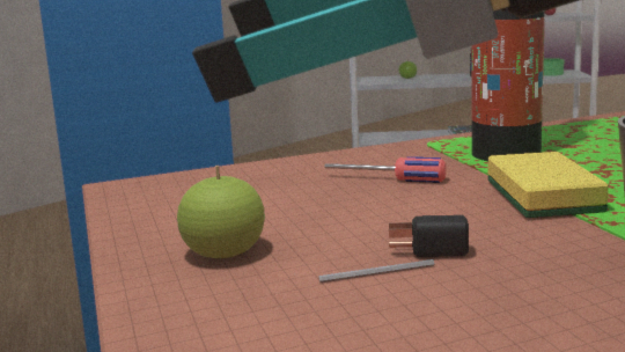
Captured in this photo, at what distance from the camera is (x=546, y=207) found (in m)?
0.567

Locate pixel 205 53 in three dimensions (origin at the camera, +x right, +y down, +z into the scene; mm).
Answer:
(-39, -45, 259)

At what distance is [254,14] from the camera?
313 mm

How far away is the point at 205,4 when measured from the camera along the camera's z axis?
4.528ft

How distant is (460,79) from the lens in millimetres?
2309

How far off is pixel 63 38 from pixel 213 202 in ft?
3.075

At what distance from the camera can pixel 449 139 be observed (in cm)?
84.1

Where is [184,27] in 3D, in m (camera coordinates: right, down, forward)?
(-0.248, -0.290, 1.379)

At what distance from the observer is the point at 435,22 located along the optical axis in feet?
0.765

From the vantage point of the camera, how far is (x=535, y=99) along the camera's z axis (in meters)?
0.715

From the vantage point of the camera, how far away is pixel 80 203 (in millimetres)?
1403
